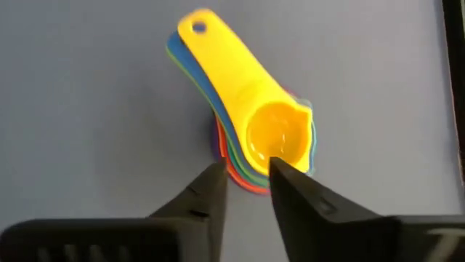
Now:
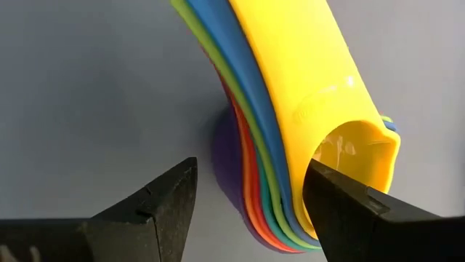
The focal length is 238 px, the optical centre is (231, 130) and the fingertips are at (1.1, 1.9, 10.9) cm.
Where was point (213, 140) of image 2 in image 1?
[211, 137]
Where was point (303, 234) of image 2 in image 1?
[254, 172]
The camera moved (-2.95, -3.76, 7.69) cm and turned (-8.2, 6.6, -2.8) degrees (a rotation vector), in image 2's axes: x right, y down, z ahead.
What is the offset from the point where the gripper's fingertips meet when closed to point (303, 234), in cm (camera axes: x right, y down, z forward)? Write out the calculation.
Same point in image 1: (254, 172)
Lens distortion: small
Corrected for the turn = (254, 172) rotated by (8.2, -6.6, 2.8) degrees = (225, 138)
Shift in y = 138 - 234 = -96 px
Pixels from centre = 138 - 130 = 8 px
Depth = (focal length * move down - pixels from centre * move ahead) / shift = (238 * (-3.76) - 8 * 7.69) / (-96) = (-894.88 - 61.52) / (-96) = -956.4 / (-96) = 10.0 cm
Right of the camera = (x - centre x) * depth / focal length = (303 - 231) * 10.0 / 238 = 3.0 cm
Down from the camera = (y - centre y) * depth / focal length = (234 - 130) * 10.0 / 238 = 4.4 cm
Offset = (right, down, depth) - fingertips = (3.0, 4.4, 10.0) - (1.1, 1.9, 10.9) = (1.9, 2.5, -0.9) cm
Between the fingers? no
